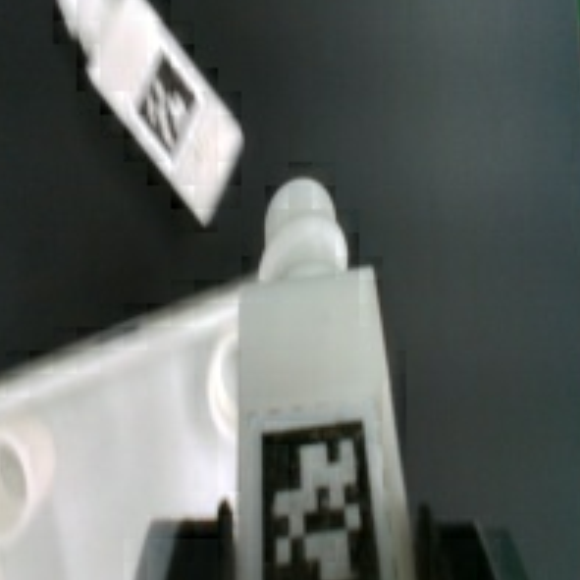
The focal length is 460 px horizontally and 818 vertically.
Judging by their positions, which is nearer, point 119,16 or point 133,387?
point 119,16

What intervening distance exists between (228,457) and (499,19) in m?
0.20

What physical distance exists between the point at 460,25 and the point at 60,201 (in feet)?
0.71

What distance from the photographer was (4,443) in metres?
0.22

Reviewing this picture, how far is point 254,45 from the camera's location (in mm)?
242

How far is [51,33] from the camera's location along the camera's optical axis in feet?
0.76

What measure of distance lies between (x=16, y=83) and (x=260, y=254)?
0.424 ft

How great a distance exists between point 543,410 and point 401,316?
91 millimetres

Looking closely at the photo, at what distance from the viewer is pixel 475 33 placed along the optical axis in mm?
254

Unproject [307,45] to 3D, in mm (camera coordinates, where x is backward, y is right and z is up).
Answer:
(-245, 9, 72)

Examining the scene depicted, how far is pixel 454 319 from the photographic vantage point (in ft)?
0.86

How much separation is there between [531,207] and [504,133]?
0.03 metres

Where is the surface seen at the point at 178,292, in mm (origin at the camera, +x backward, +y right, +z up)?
(-245, -59, -1)

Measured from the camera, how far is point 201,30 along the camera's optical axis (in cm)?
23.9

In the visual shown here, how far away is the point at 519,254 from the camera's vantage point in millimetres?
263

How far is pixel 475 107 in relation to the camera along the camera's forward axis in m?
0.26

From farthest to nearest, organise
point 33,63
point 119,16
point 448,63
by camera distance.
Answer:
point 448,63
point 33,63
point 119,16

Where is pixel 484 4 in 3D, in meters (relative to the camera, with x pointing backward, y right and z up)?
(-0.254, 0.105, 0.087)

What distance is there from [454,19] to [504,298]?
0.09 metres

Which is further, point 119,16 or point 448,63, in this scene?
point 448,63

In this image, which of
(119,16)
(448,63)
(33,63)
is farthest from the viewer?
(448,63)

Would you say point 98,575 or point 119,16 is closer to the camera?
point 119,16

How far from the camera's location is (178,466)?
0.25 meters
